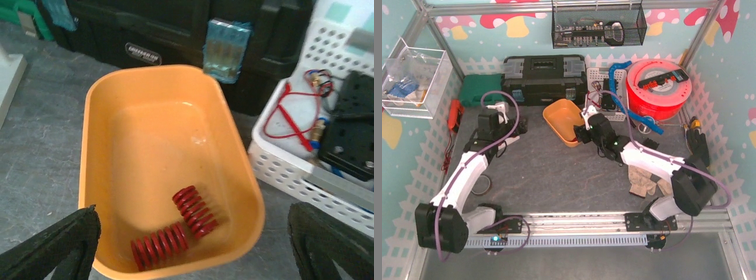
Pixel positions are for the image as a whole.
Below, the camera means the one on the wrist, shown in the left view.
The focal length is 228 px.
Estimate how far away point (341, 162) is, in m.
0.279
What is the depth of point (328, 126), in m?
0.310
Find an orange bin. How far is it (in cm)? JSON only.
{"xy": [146, 146], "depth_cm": 30.7}
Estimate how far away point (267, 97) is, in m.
0.304
